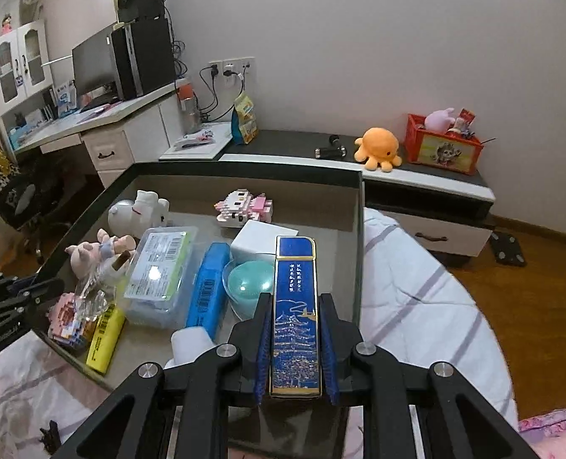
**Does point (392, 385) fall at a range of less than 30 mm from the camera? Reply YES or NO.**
NO

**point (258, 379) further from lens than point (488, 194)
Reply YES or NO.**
NO

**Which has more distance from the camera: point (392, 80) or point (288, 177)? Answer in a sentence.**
Checking point (288, 177) against point (392, 80), the farther from the camera turns out to be point (392, 80).

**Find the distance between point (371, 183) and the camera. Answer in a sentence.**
Along the camera's viewing axis, point (371, 183) is 925 mm out.

